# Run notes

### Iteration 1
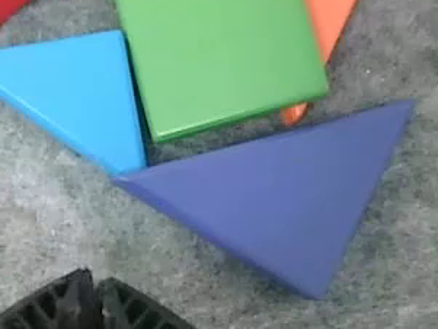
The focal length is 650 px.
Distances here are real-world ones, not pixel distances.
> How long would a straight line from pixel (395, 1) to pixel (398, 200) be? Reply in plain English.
About 4.4 centimeters.
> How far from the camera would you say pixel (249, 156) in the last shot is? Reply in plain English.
12.9 centimeters or so.

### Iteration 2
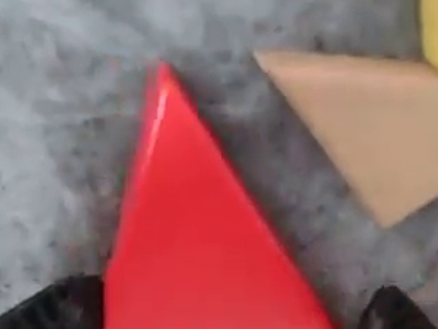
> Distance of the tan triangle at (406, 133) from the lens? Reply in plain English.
It's about 9.9 centimeters away.

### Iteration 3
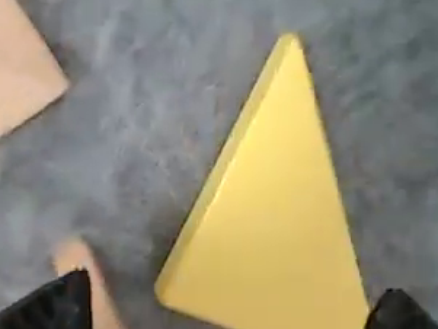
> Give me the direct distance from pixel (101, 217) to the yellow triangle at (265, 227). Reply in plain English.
~4.0 centimeters
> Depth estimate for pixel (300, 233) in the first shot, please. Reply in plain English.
Close to 13.0 centimeters.
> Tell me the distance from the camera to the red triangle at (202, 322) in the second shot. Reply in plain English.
11.2 centimeters or so.
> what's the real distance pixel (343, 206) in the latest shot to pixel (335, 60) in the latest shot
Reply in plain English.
3.8 centimeters or so.
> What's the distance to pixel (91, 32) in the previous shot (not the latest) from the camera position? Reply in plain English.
Estimated at 9.4 centimeters.
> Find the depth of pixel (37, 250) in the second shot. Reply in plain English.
Its depth is about 11.1 centimeters.
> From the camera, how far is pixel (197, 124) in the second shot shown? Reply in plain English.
Pixel (197, 124) in the second shot shown sits about 9.7 centimeters away.
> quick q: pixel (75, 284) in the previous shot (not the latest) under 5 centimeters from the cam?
Nope
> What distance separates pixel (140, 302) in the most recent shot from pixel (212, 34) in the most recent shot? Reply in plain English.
About 6.8 centimeters.
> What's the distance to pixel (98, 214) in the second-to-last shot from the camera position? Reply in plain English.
10.8 centimeters from the camera.
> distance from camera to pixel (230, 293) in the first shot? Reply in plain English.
Estimated at 13.8 centimeters.
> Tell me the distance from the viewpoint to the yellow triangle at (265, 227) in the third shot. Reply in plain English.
About 16.0 centimeters from the camera.
